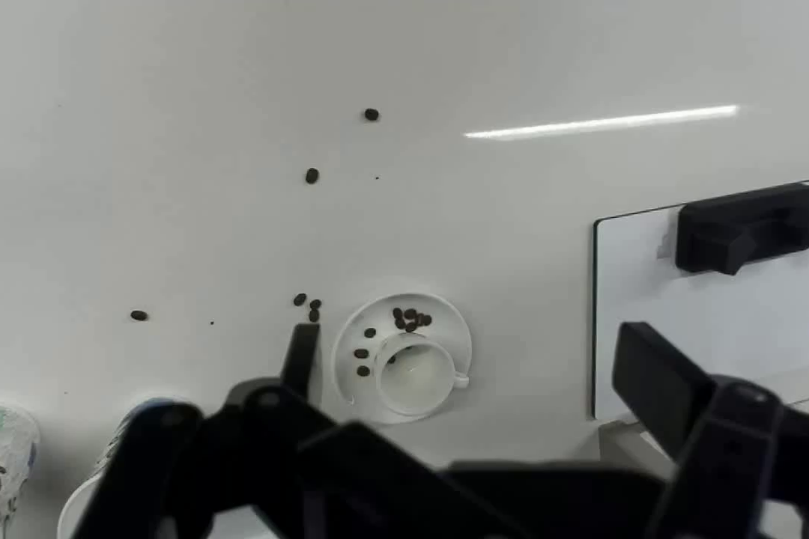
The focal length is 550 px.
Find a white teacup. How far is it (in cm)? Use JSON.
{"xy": [419, 376], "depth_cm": 47.3}
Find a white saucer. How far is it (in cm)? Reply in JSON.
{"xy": [449, 330], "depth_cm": 46.7}
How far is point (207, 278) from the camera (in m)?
0.417
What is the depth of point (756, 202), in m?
0.481
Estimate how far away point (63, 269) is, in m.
0.394
